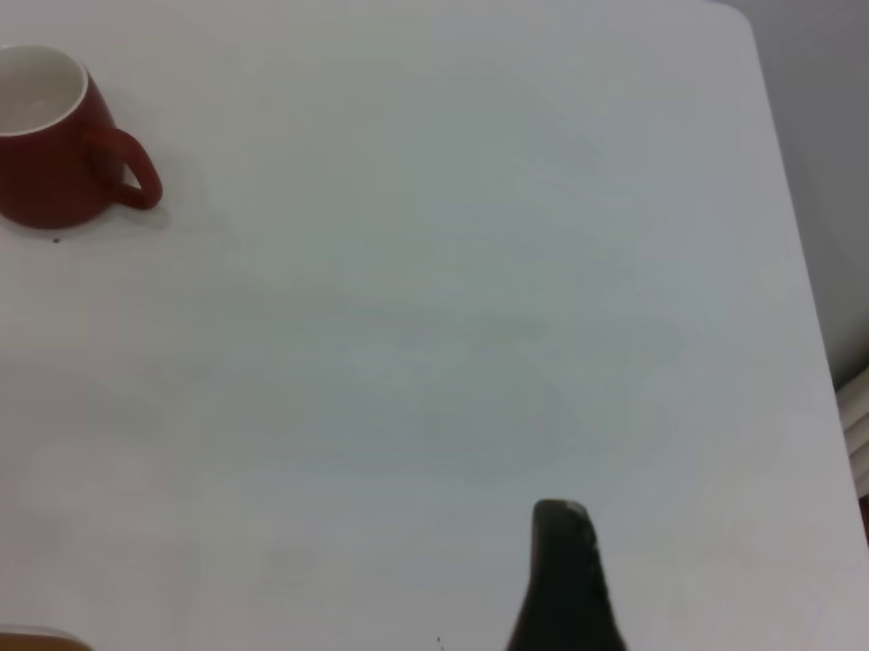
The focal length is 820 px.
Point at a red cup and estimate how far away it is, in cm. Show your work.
Position in the image: (64, 155)
Opposite edges: (80, 64), (80, 223)
Span in the image = 223 - 64 = 159 px
Real span: about 10.2 cm
Distance from the camera = focal length * real span / span in the image = 820 * 10.2 / 159 = 52.6 cm
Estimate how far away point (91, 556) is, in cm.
45.3
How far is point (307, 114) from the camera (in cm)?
62.2
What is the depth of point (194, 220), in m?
0.57
